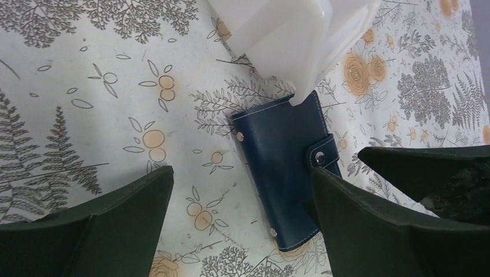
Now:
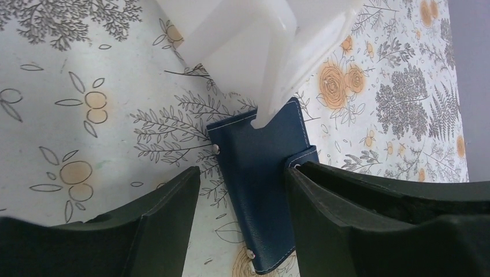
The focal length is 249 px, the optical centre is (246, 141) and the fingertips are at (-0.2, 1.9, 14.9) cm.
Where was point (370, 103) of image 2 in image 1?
[392, 91]
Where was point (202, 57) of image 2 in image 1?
[247, 47]
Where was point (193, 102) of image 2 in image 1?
[239, 86]
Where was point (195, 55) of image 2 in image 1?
[242, 45]
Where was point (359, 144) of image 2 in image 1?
[383, 128]
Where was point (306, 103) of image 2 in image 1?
[333, 89]
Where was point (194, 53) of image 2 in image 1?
[241, 44]
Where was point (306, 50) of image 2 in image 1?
[335, 38]
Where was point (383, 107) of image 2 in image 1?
[405, 94]
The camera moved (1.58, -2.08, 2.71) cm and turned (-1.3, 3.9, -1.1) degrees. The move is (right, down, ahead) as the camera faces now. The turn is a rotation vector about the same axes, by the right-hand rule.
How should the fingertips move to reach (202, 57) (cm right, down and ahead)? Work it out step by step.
Match in image 1: (247, 47)
Lens distortion: small
With the camera's turn undone = (247, 47) rotated by (1.3, -3.9, 1.1) degrees = (232, 40)
Parallax in x = 232 − 202 = 30 px
Pixels from centre = 232 − 246 = -14 px
Depth = (focal length × move right − pixels from centre × move ahead) / parallax = (249 × 1.58 − (-14) × 2.71) / 30 = (393.42 − (-37.94)) / 30 = 431.36 / 30 = 14.4 cm
Right of the camera = (x − centre x) × depth / focal length = (202 − 246) × 14.4 / 249 = -2.5 cm
Down from the camera = (y − centre y) × depth / focal length = (57 − 141) × 14.4 / 249 = -4.9 cm
Offset = (right, down, depth) − fingertips = (-2.5, -4.9, 14.4) − (-0.2, 1.9, 14.9) = (-2.3, -6.8, -0.5) cm
Between the fingers? no
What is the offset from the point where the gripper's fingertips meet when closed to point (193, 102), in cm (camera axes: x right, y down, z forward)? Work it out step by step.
Match in image 1: (239, 86)
Lens distortion: small
With the camera's turn undone = (239, 86) rotated by (1.3, -3.9, 1.1) degrees = (223, 80)
Parallax in x = 223 − 193 = 30 px
Pixels from centre = 223 − 246 = -23 px
Depth = (focal length × move right − pixels from centre × move ahead) / parallax = (249 × 1.58 − (-23) × 2.71) / 30 = (393.42 − (-62.33)) / 30 = 455.75 / 30 = 15.2 cm
Right of the camera = (x − centre x) × depth / focal length = (193 − 246) × 15.2 / 249 = -3.2 cm
Down from the camera = (y − centre y) × depth / focal length = (102 − 141) × 15.2 / 249 = -2.4 cm
Offset = (right, down, depth) − fingertips = (-3.2, -2.4, 15.2) − (-0.2, 1.9, 14.9) = (-3.0, -4.3, 0.3) cm
Between the fingers? no
